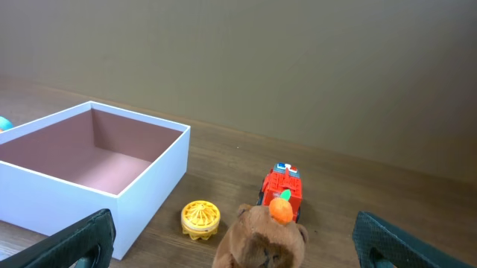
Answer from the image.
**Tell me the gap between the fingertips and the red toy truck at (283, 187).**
248mm

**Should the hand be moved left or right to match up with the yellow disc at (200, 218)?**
left

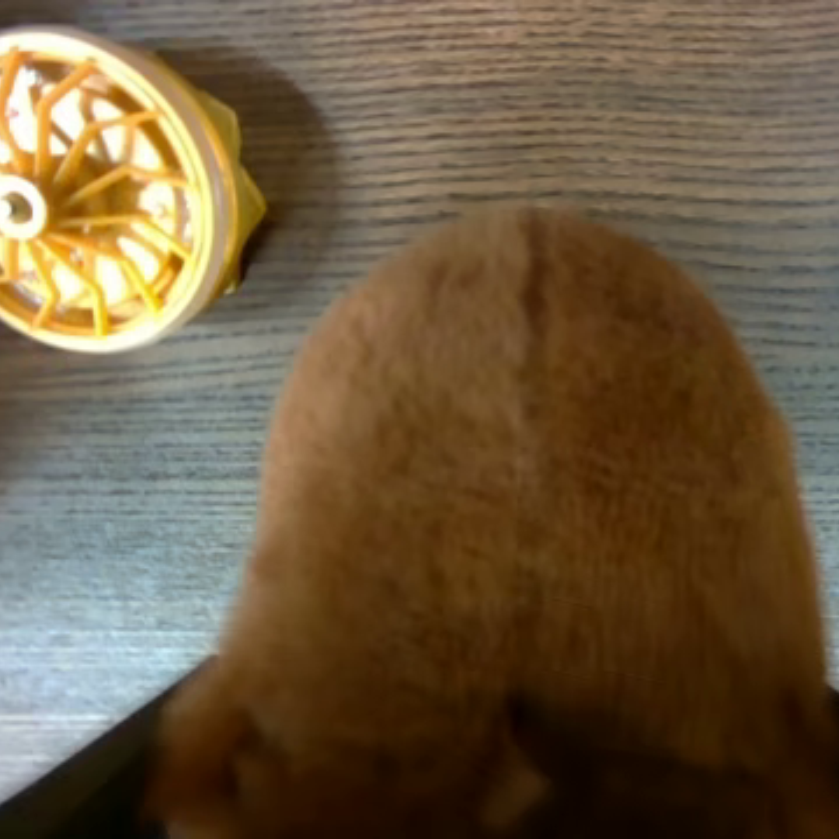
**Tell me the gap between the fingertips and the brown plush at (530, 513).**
34mm

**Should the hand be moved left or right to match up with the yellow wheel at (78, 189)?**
left

